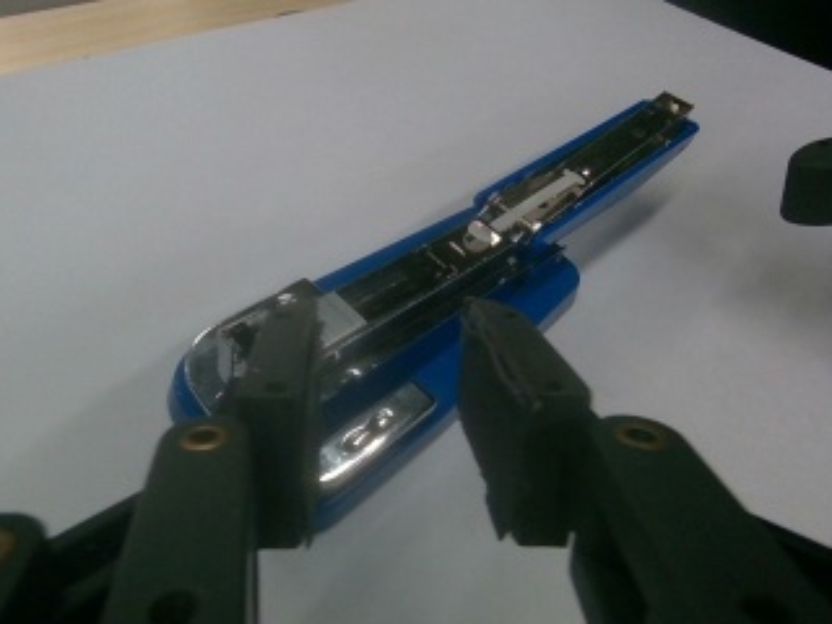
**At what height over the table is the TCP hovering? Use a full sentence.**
To bring its tips level with the table, the hand must descend 1.7 in.

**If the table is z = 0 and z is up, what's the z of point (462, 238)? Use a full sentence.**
Point (462, 238) is 1.2 in above the table.

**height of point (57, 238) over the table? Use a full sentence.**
Point (57, 238) is 0.0 in above the table.

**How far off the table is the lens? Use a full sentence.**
The camera is 5.3 in above the table.

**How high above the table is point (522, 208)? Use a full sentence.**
Relative to the table, the height of point (522, 208) is 1.2 in.

